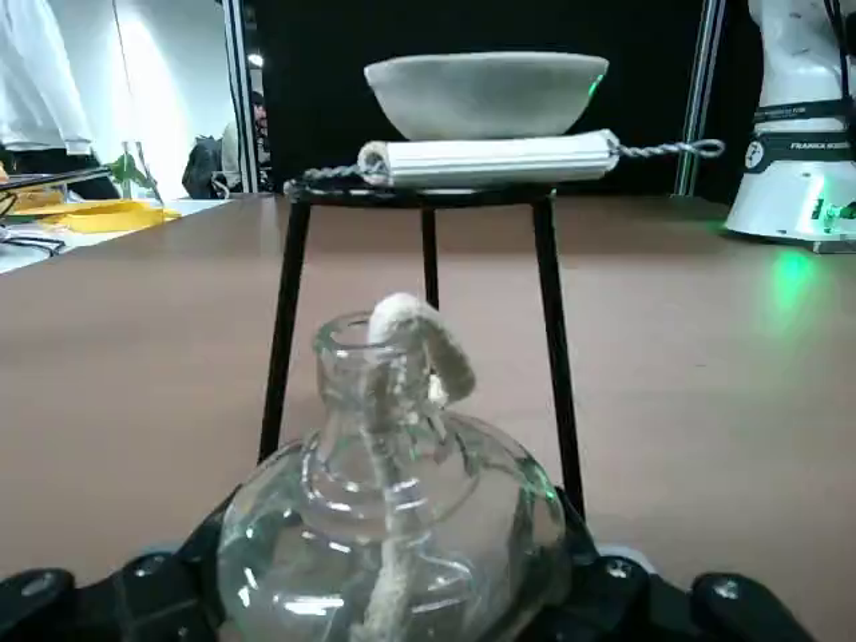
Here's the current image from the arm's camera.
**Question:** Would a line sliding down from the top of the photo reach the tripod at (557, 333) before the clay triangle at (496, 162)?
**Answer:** No

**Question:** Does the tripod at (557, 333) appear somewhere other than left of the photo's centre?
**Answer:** Yes

